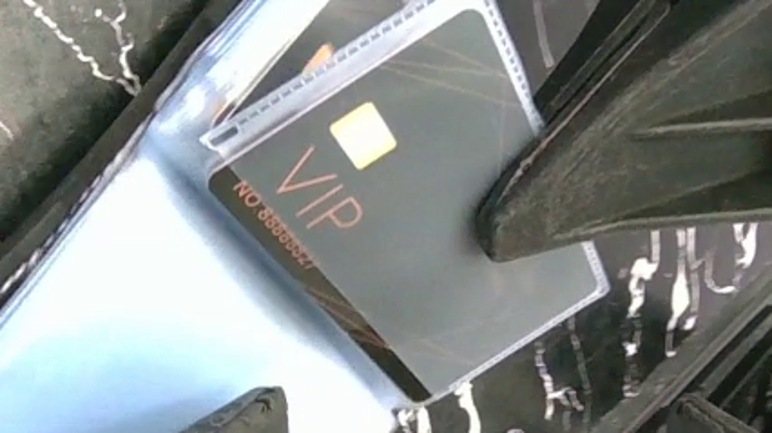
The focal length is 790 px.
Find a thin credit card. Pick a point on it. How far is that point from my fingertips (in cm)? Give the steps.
Where the fingertips would meet: pixel (473, 409), depth ≈ 14.9 cm
Thin credit card: pixel (368, 154), depth ≈ 13.8 cm
Ahead = object depth - fingertip depth = 13.8 - 14.9 = -1.1 cm
Right of the fingertips ≈ -1.8 cm
Down from the fingertips ≈ -4.6 cm
Total distance = √(ahead² + right² + down²) = √((-1.1)² + (-1.8)² + (-4.6)²) = 5.1 cm
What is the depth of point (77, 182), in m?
0.132
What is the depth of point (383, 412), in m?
0.194
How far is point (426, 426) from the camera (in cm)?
22.7
